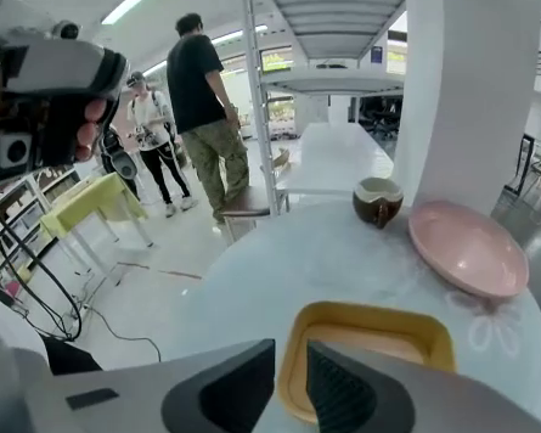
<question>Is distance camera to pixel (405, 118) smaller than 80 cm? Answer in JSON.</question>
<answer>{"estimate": true}</answer>
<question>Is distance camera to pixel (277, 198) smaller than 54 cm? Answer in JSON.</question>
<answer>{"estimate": false}</answer>
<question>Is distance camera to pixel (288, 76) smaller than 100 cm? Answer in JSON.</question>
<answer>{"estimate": true}</answer>
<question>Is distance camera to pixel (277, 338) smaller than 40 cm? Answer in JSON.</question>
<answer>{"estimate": true}</answer>
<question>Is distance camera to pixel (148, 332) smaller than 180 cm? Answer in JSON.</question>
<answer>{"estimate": true}</answer>
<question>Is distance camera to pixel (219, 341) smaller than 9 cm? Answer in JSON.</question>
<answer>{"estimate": false}</answer>
